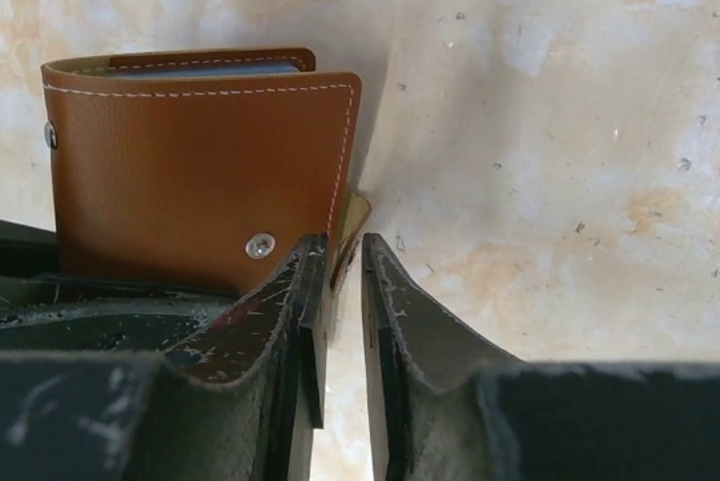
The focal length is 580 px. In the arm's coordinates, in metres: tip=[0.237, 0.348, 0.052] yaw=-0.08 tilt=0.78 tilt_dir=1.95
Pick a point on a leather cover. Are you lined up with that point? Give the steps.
Leather cover: pixel (201, 160)
Where the gripper would land if lowered vertically: (389, 210)
Offset right in the picture ≈ -0.034 m
Offset up in the picture ≈ 0.021 m
Picture right, in the arm's axes = (cos(yaw), sin(yaw)) = (cos(-0.08), sin(-0.08)) = (0.997, -0.080)
Picture up, in the arm's axes = (-sin(yaw), cos(yaw)) = (0.080, 0.997)
Move = offset right * picture right + offset up * picture up = -0.034 * (0.997, -0.080) + 0.021 * (0.080, 0.997) = (-0.032, 0.024) m
Goal = tip + move = (0.237, 0.348) + (-0.032, 0.024) = (0.205, 0.372) m
Distance to move = sqrt((-0.032)^2 + 0.024^2) = 0.040 m
Lined up (within 0.02 m)? 0.040 >= 0.02, so no
